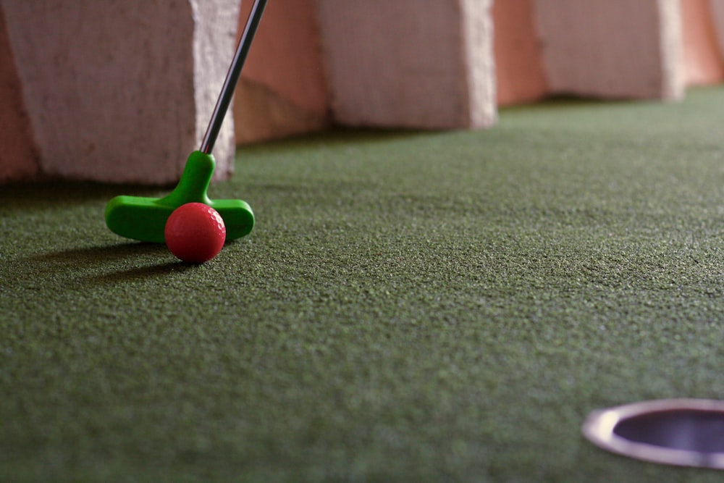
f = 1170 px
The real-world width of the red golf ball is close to 1.7 inches.
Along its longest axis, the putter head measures 4.1 inches.
